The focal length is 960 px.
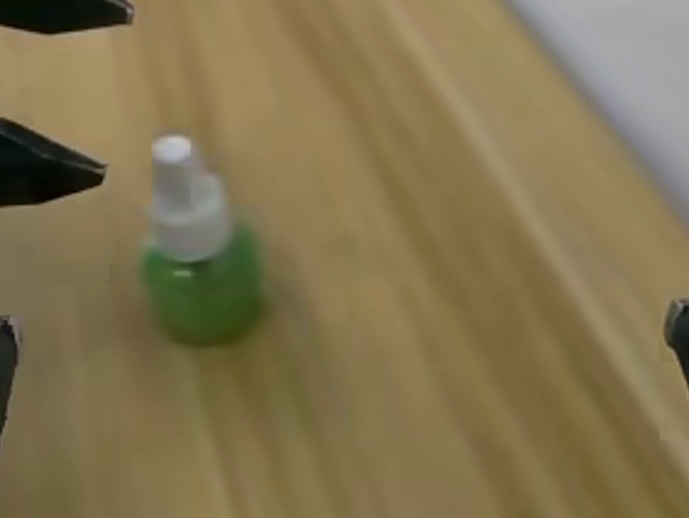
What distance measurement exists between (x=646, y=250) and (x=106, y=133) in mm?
230

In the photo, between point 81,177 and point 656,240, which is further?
point 656,240

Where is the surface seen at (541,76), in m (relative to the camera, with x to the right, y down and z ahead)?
(0.083, -0.078, 0.415)

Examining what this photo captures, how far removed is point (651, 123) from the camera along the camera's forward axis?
364 mm

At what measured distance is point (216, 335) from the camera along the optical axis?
0.324 metres

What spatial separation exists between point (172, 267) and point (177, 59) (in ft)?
0.601

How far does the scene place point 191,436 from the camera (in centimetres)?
30.8

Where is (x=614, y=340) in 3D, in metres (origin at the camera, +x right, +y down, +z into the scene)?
(0.089, 0.028, 0.328)

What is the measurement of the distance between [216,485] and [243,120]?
176mm

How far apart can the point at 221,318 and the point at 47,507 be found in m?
0.082

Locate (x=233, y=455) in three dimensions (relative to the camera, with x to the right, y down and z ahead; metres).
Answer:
(-0.036, 0.063, 0.303)

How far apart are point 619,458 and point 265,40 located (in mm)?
257

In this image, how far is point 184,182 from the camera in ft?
0.947

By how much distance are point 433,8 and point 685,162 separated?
155mm

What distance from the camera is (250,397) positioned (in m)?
0.316

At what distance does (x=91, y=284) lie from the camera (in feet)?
1.158

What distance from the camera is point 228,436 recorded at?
307 mm

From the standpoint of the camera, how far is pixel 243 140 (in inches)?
15.96

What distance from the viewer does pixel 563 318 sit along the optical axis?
0.334 metres
